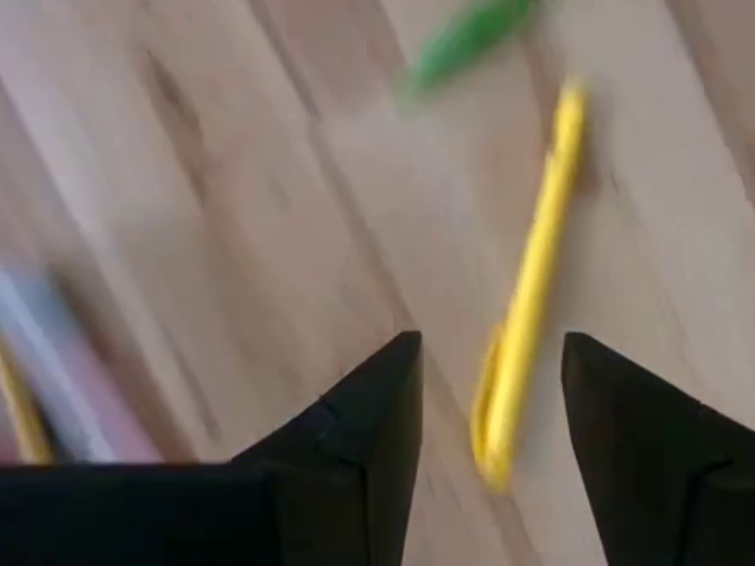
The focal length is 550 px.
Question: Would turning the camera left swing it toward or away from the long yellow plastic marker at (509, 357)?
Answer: Away from

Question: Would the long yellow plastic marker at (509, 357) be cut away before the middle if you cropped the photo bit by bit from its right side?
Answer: Yes

